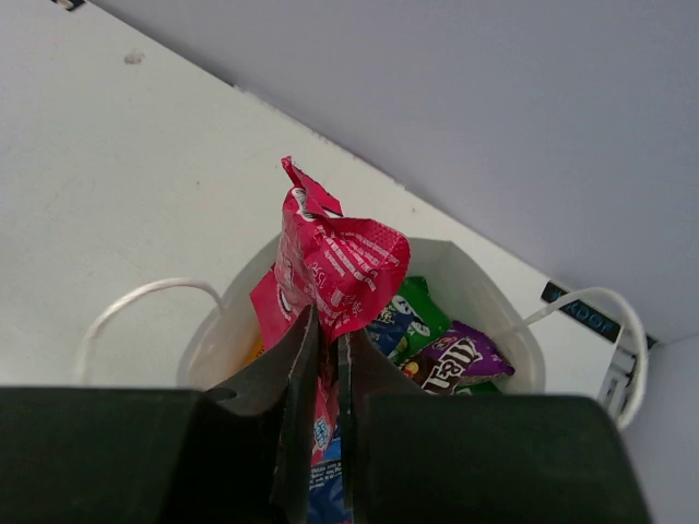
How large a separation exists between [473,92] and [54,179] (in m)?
0.556

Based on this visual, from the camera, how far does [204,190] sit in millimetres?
594

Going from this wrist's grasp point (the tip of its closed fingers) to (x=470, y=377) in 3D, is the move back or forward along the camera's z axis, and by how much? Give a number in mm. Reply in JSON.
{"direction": "forward", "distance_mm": 133}

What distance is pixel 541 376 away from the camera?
264mm

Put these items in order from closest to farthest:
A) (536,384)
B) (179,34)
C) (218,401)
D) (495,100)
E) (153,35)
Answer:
(218,401), (536,384), (495,100), (179,34), (153,35)

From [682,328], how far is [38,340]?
776mm

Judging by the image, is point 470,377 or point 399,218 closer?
point 470,377

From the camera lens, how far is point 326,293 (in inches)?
4.64

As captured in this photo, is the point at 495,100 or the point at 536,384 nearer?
the point at 536,384

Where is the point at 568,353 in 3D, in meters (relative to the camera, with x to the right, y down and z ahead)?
(0.281, 0.109, 0.546)

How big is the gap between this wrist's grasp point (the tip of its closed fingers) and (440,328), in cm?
18.5

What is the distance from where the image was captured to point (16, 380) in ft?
1.555

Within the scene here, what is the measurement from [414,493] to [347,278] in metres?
0.083

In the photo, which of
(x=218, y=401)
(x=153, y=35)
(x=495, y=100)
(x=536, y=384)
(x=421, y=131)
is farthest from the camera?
(x=153, y=35)

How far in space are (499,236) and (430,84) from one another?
9.10 inches

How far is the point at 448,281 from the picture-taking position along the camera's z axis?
325 mm

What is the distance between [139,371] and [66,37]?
57.4 cm

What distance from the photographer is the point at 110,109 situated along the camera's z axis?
0.637 meters

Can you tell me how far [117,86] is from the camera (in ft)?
2.148

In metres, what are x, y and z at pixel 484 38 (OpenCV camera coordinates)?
(0.127, -0.218, 0.401)

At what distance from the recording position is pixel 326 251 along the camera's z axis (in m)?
0.122

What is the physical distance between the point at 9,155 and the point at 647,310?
88.0cm

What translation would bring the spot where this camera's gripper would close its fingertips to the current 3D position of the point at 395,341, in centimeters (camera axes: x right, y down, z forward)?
(3.9, 3.5, 15.4)

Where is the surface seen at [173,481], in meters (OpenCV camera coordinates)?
(-0.016, 0.020, 0.039)

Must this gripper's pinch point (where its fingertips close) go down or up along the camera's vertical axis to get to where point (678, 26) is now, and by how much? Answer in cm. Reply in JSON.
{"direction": "up", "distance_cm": 19.5}

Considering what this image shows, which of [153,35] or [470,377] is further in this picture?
[153,35]

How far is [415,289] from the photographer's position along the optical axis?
34.1 cm
